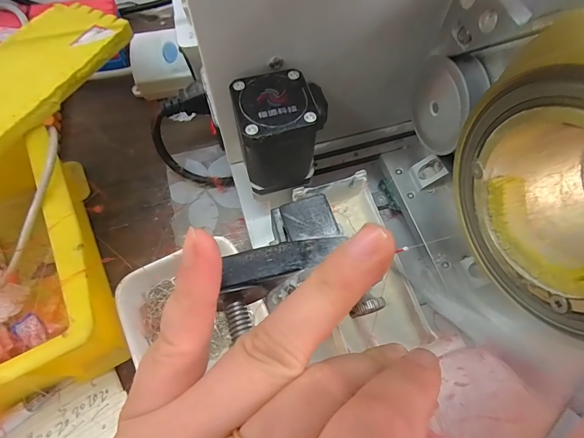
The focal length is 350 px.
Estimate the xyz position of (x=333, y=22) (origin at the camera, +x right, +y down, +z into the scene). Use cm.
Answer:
(2.2, -10.6, 18.6)

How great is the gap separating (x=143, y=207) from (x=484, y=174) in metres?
0.242

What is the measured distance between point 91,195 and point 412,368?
27.5cm

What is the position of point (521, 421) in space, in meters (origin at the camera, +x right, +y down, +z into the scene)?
(0.145, 0.128, 0.218)

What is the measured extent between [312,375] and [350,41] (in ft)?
0.594

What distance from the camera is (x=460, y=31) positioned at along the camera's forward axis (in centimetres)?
19.2

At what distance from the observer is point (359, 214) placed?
0.247 m

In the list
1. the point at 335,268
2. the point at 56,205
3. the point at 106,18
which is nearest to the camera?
the point at 335,268

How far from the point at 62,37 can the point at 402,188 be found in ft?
0.846

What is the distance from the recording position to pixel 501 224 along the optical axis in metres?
0.141

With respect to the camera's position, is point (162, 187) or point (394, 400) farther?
point (162, 187)

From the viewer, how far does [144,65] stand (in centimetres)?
30.0

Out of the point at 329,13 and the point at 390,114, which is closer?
the point at 329,13

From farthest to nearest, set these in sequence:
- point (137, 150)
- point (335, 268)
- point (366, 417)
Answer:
point (137, 150) > point (335, 268) > point (366, 417)

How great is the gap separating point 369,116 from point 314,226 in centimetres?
16.6

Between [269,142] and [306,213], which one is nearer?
[306,213]

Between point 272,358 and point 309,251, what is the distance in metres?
0.043

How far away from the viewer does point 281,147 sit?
186mm

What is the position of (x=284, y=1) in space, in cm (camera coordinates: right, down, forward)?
(-0.4, -10.5, 16.7)

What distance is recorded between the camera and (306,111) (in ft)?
0.591

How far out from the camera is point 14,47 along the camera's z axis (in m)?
0.232

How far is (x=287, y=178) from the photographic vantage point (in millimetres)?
218

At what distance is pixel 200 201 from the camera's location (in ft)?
0.922
